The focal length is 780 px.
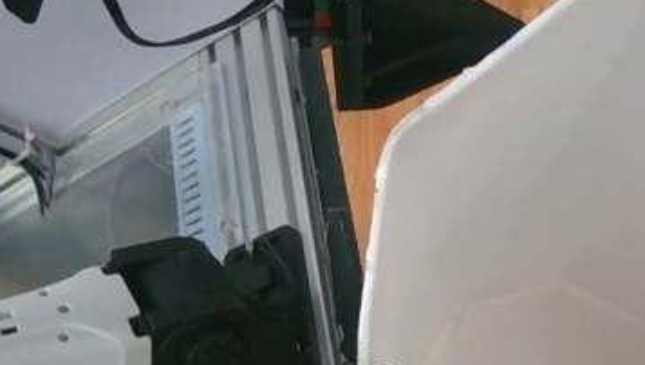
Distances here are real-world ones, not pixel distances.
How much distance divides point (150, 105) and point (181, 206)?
12.3 centimetres

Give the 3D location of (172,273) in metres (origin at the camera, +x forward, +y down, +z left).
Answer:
(0.464, 0.054, 0.087)

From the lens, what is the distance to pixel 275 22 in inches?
27.46

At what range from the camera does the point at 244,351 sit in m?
0.470

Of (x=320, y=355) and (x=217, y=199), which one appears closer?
(x=320, y=355)

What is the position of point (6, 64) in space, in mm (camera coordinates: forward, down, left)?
(722, -101, 273)

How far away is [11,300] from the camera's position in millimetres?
430

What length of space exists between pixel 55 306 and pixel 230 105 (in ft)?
0.985

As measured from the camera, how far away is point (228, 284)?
471 millimetres

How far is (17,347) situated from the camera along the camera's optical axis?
40.8 cm

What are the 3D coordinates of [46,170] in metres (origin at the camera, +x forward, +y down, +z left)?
(0.804, -0.009, 0.271)

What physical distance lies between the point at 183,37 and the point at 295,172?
0.183m

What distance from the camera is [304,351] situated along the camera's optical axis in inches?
21.38

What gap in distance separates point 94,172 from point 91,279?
338 mm

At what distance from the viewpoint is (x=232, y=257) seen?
61.3 centimetres

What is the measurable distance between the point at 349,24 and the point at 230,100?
436 millimetres

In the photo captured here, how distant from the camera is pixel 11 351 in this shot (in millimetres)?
406

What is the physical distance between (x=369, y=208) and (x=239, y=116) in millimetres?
172

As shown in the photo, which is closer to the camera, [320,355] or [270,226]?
[320,355]

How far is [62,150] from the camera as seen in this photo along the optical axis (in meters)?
0.815
